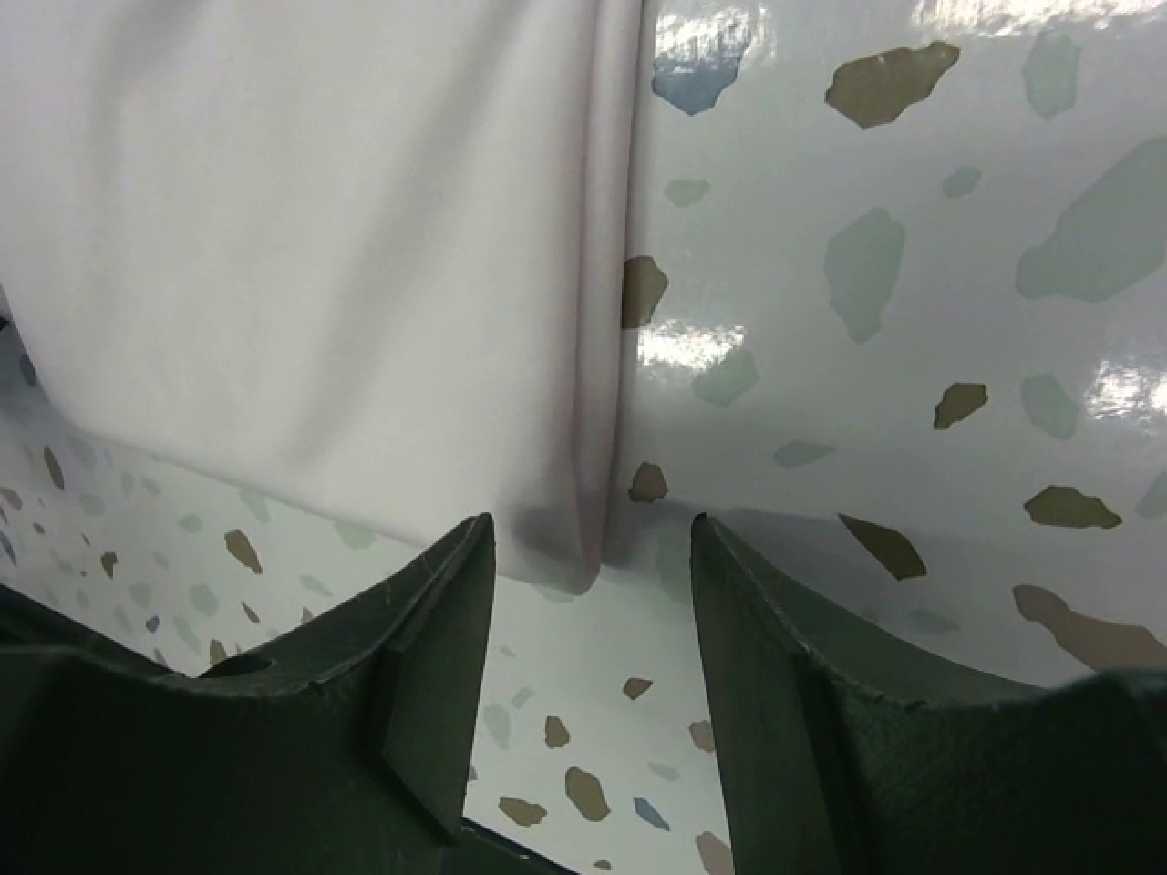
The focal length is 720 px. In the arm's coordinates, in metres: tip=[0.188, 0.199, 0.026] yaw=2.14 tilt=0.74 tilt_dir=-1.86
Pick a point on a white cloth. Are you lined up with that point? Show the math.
White cloth: pixel (314, 236)
Spot straight below the gripper: (632, 505)
Gap right in the image ≈ -0.085 m
Gap up in the image ≈ 0.057 m
Image right, in the arm's axes = (cos(yaw), sin(yaw)) = (cos(2.14), sin(2.14)) = (-0.539, 0.842)
Image up, in the arm's axes = (-sin(yaw), cos(yaw)) = (-0.842, -0.539)
Move = gap right × image right + gap up × image up = -0.085 × (-0.539, 0.842) + 0.057 × (-0.842, -0.539) = (-0.002, -0.102) m
New position = tip + move = (0.188, 0.199) + (-0.002, -0.102) = (0.186, 0.097) m
Length of the move = √((-0.002)² + (-0.102)²) = 0.102 m
Lined up (within 0.02 m)? 0.102 ≥ 0.02, so no
